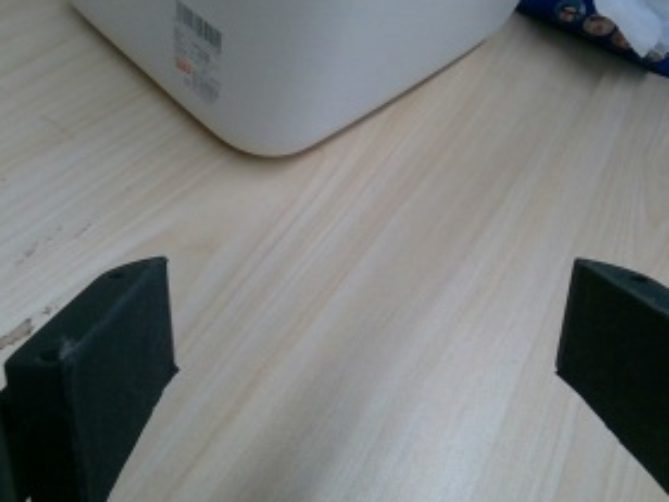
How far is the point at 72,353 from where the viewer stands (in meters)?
0.064

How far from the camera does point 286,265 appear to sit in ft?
0.704

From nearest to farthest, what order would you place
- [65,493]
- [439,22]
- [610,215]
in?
[65,493], [439,22], [610,215]

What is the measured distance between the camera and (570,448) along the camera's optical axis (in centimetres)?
20.3

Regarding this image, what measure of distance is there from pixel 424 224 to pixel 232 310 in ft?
0.337

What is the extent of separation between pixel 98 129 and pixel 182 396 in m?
0.128

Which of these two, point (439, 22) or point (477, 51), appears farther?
point (477, 51)

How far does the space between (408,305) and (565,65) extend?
0.248 metres

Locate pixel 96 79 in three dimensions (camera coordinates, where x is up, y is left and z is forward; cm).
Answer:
(8.2, 11.3, 24.3)

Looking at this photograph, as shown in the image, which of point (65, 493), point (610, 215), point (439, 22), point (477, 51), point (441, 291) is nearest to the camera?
point (65, 493)

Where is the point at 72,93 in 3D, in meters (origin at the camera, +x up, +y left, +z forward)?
(0.072, 0.121, 0.234)

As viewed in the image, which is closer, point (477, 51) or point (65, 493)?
point (65, 493)

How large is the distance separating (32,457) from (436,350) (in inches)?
6.62

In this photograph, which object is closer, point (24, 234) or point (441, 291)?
point (24, 234)

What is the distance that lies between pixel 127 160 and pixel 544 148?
229 mm

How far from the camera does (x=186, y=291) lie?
196mm

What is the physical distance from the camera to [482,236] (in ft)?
0.829

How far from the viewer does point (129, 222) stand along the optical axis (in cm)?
20.6

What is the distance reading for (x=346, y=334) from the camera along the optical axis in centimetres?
20.5

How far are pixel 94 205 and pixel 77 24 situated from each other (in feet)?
0.379

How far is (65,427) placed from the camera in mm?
63

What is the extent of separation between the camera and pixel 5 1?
255 mm

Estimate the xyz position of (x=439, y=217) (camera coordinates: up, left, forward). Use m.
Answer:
(0.016, -0.051, 0.252)
